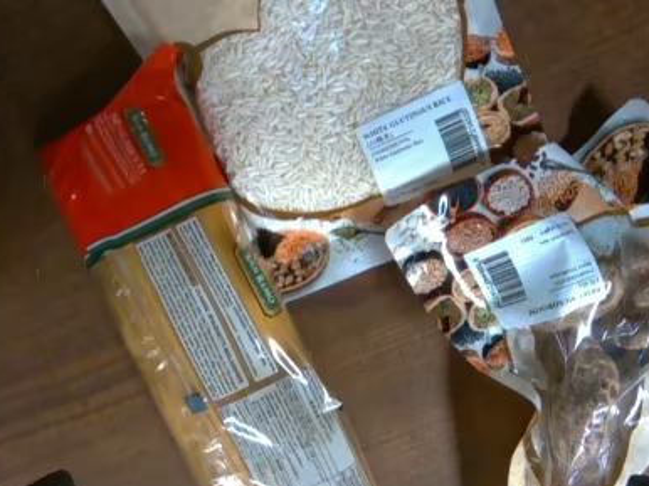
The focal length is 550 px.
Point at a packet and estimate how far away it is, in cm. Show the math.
Pixel: (253, 417)
Edge pixels: (150, 389), (291, 325)
Size in the image = sqrt((291 - 150)^2 + (389 - 325)^2) = 155 px
Real size ≈ 7.1 cm
Distance from the camera = focal length * real size / size in the image = 550 * 7.1 / 155 = 25.2 cm
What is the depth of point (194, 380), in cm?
23.6
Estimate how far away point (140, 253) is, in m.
0.227
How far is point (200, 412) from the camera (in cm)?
23.8
